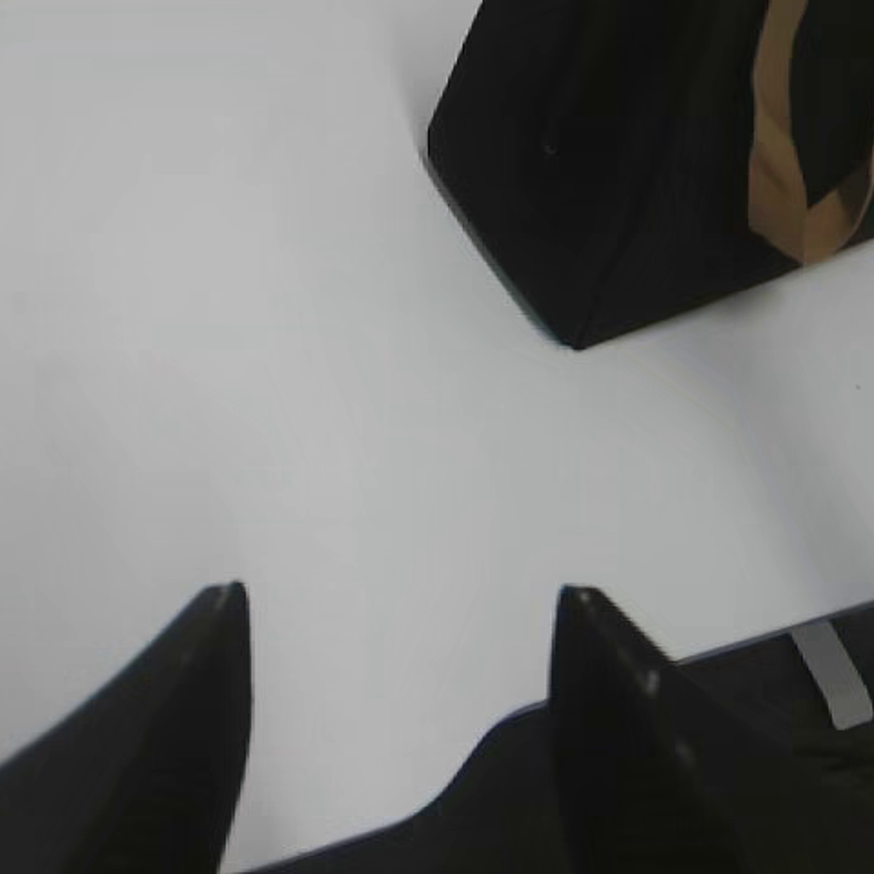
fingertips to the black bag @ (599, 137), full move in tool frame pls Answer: 2.9 in to the right, 2.0 in up, 9.4 in forward.
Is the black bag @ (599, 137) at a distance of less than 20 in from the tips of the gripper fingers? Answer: Yep.
